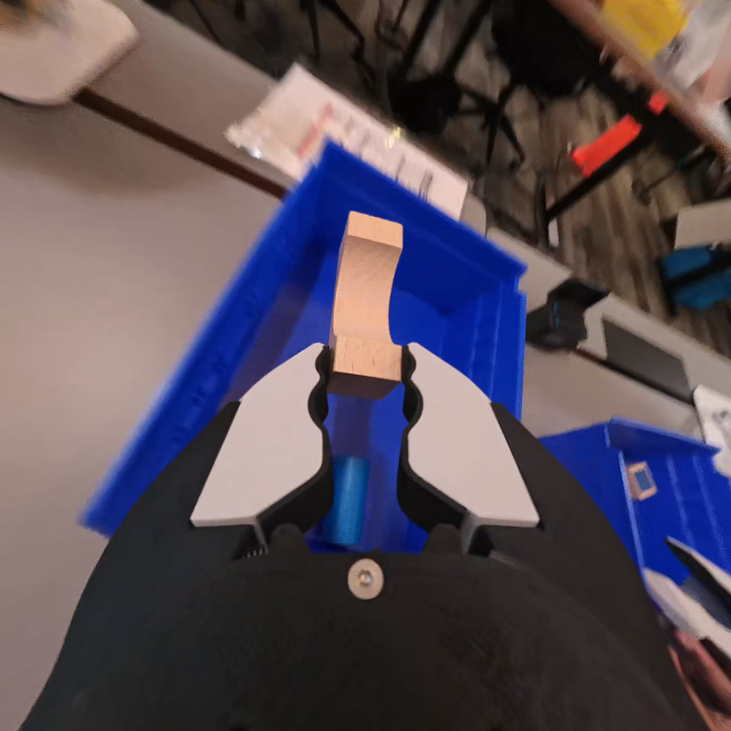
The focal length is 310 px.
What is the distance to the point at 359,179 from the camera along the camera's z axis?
256mm

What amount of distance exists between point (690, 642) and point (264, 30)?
7.537ft

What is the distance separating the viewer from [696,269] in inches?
86.27

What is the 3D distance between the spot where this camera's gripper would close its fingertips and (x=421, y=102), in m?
1.967

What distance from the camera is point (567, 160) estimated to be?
2.437 meters

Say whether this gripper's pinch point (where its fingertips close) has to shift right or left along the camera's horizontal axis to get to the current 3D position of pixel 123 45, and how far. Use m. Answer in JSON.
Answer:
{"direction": "left", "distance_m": 0.242}

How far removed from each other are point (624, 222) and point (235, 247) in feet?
10.887

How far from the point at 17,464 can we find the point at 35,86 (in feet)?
1.018

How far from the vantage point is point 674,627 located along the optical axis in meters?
0.250

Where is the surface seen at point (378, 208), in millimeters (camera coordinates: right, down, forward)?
(11, -140, 273)

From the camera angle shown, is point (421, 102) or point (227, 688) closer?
point (227, 688)

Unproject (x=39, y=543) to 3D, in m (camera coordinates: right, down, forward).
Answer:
(-0.192, 0.105, 0.181)

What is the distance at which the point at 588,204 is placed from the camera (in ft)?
7.654

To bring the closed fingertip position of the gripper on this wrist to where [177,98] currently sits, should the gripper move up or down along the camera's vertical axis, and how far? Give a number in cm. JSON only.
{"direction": "up", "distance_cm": 26.8}

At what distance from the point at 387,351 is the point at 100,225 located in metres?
0.275

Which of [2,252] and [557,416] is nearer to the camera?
[2,252]

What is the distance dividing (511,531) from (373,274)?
131 mm

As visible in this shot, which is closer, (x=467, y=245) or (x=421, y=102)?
(x=467, y=245)

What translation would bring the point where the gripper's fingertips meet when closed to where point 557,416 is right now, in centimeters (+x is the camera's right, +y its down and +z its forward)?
(26.4, 7.8, 27.7)

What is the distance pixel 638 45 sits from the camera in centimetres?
108.4

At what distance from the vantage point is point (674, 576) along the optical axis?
35.9cm

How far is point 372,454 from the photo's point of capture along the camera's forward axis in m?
0.279

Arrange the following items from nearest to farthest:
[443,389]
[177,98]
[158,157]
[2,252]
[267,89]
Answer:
[443,389], [2,252], [158,157], [177,98], [267,89]

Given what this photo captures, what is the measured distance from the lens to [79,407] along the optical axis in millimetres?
208

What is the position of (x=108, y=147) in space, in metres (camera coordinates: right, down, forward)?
(-0.228, -0.193, 0.272)

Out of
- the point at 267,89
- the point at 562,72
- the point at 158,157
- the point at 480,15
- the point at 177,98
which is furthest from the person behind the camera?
the point at 562,72

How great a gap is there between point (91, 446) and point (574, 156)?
3.388m
